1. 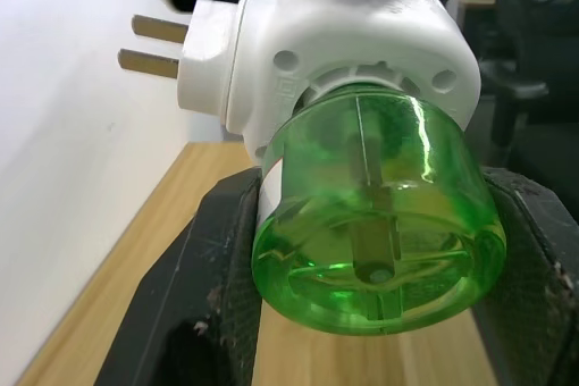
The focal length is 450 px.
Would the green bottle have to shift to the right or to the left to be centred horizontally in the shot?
left
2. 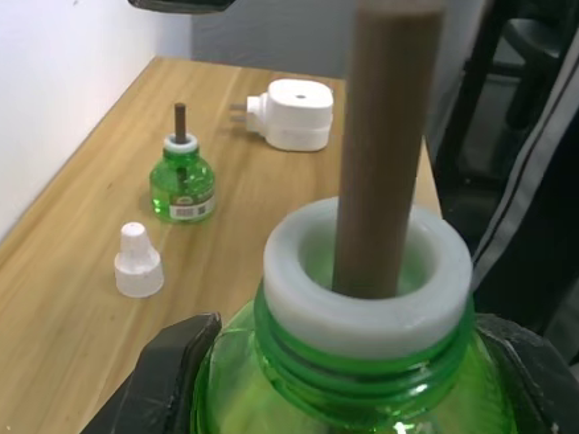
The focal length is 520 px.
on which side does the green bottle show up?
left
